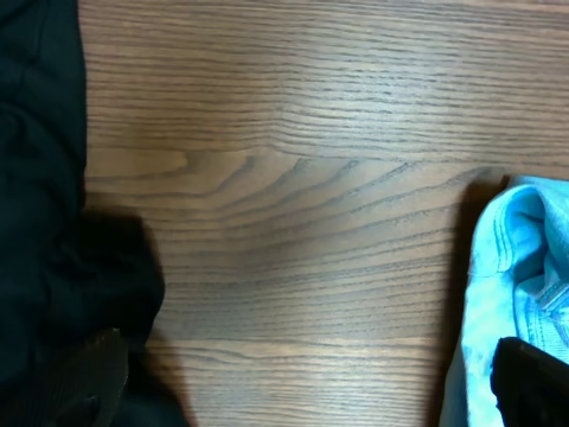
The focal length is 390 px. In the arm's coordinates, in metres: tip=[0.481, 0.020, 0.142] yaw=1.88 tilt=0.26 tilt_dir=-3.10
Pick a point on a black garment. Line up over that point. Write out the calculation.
Black garment: at (45, 278)
Going straight down, the gripper lands at: (293, 220)
Gap right in the image ≈ -0.134 m
Gap up in the image ≈ -0.024 m
Image right, in the arm's axes = (cos(yaw), sin(yaw)) = (cos(1.88), sin(1.88)) = (-0.304, 0.953)
Image up, in the arm's axes = (-sin(yaw), cos(yaw)) = (-0.953, -0.304)
Move = gap right * image right + gap up * image up = -0.134 * (-0.304, 0.953) + (-0.024) * (-0.953, -0.304) = (0.064, -0.120) m
Target = tip + move = (0.481, 0.020) + (0.064, -0.120) = (0.545, -0.100) m
Distance to move = sqrt(0.064^2 + (-0.120)^2) = 0.136 m
Lined up before moving (within 0.02 m)? 0.136 >= 0.02, so no
